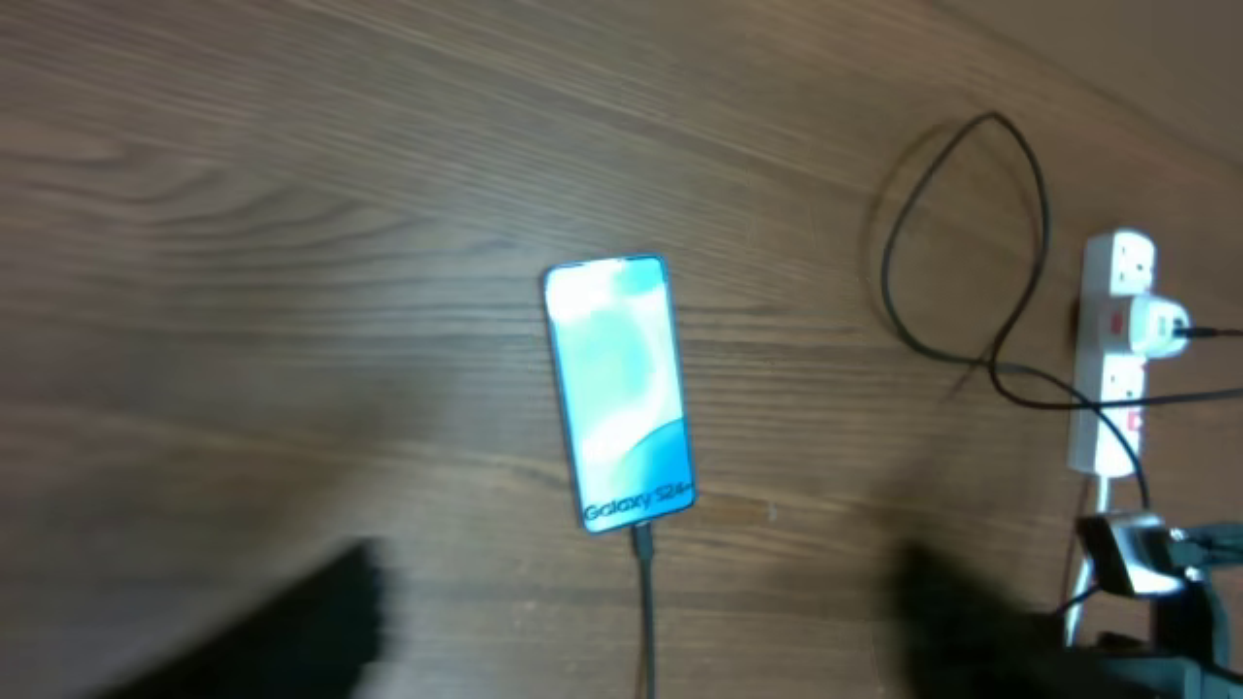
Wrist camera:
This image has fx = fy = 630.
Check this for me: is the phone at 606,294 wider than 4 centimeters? Yes.
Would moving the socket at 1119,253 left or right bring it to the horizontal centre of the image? Left.
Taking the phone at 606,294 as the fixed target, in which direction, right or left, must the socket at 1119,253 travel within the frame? Left.
